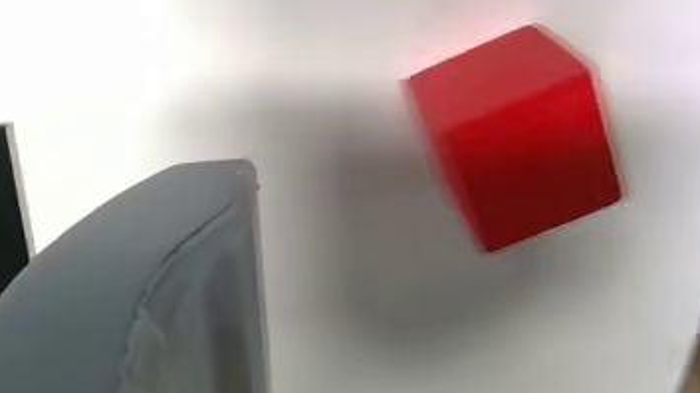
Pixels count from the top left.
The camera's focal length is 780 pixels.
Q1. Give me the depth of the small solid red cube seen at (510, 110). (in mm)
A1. about 185 mm

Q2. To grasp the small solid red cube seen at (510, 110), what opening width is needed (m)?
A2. about 0.040 m

